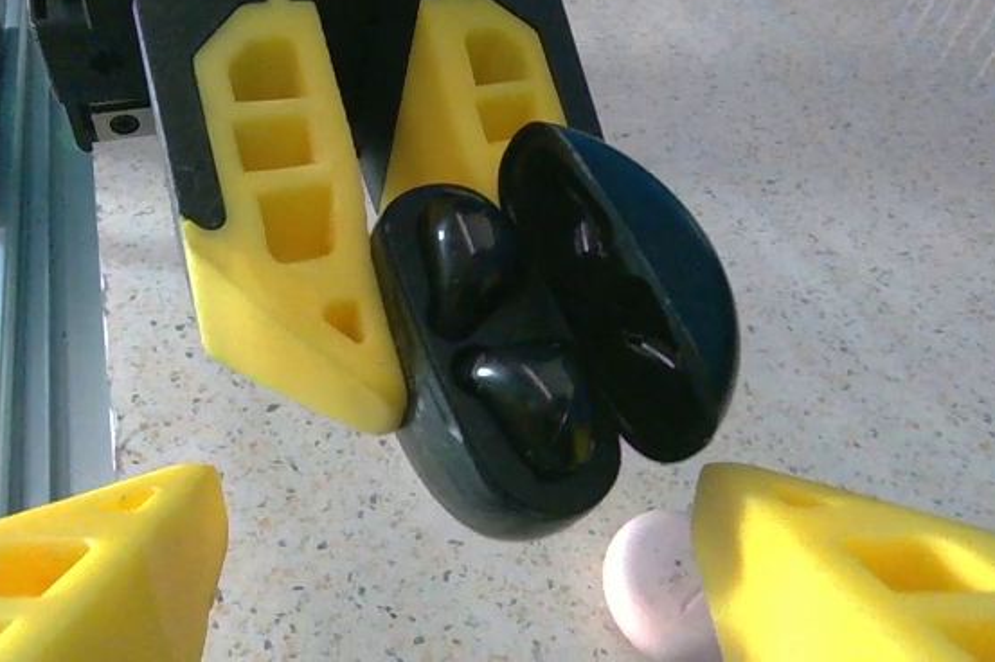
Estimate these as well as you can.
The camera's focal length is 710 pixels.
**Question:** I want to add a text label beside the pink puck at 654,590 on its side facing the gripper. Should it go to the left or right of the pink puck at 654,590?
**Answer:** Left.

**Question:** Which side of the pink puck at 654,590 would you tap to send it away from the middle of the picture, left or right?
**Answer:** Left.

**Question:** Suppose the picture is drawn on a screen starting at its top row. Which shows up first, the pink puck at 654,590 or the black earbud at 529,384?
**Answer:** The black earbud.

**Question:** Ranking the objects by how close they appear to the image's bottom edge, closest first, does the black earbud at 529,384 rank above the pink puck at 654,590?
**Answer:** No.

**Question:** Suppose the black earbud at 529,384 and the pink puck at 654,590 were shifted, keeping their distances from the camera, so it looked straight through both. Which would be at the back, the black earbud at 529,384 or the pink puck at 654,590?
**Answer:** The pink puck.

